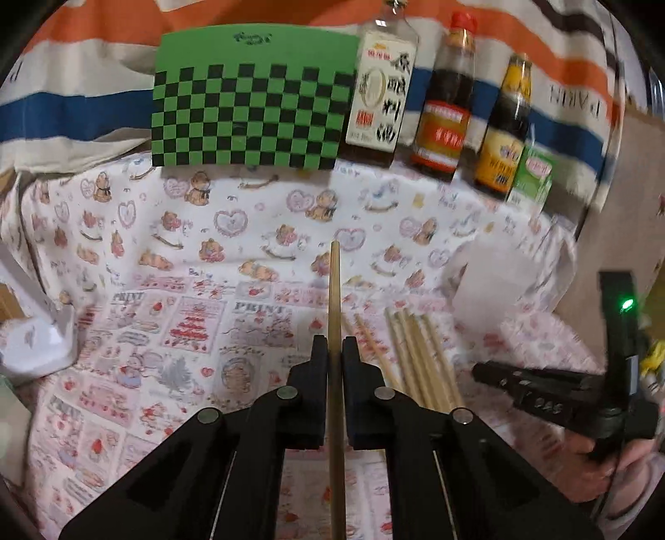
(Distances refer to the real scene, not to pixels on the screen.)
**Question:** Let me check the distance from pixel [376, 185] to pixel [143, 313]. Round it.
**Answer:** About 11 in.

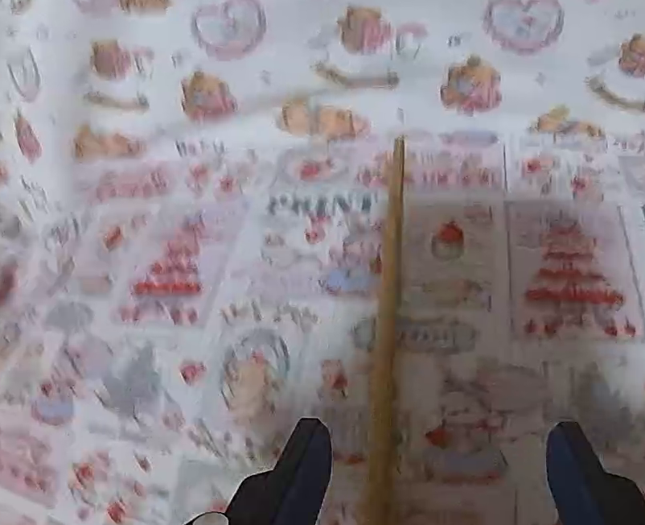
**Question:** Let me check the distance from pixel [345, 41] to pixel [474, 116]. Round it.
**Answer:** About 3 in.

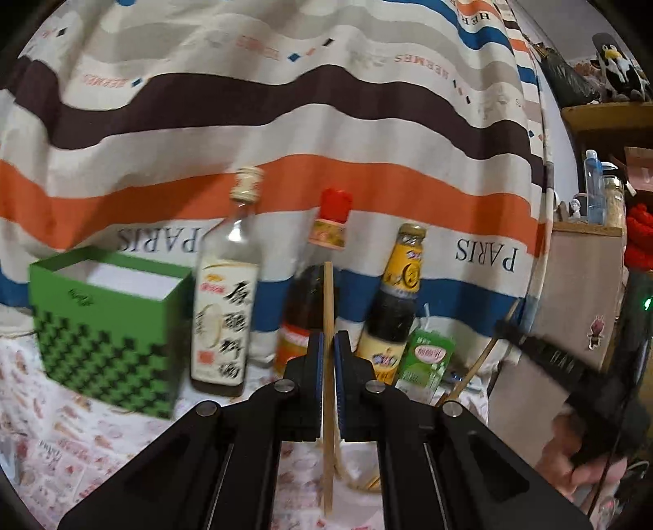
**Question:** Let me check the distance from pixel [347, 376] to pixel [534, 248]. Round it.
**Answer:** About 18 in.

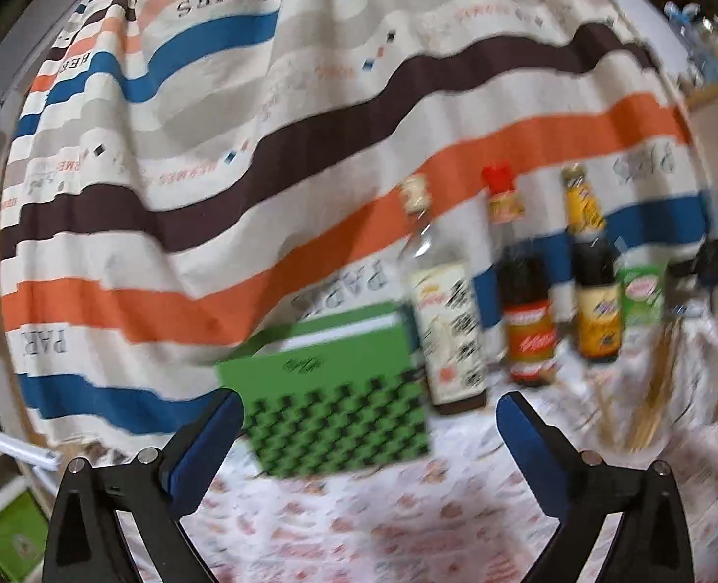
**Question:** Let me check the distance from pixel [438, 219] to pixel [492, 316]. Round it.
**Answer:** About 5 in.

